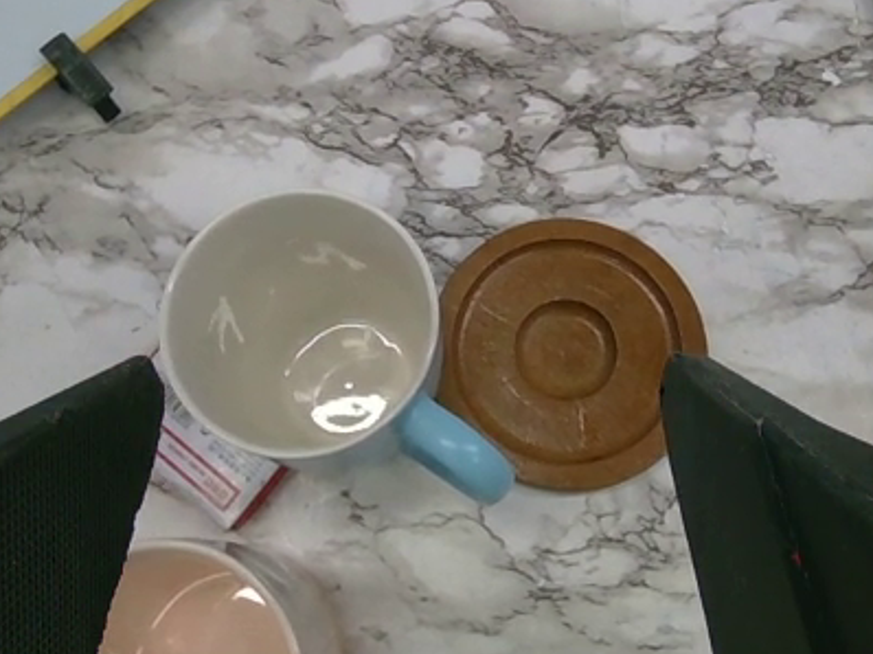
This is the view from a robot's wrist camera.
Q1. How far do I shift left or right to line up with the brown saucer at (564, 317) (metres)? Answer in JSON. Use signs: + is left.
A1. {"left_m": -0.053}

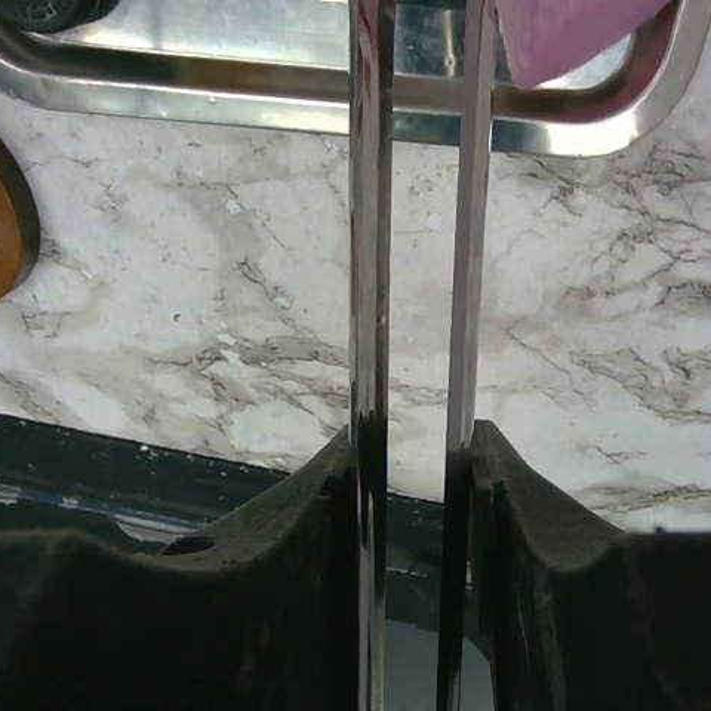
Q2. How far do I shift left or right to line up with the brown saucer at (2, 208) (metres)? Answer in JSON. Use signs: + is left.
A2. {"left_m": 0.170}

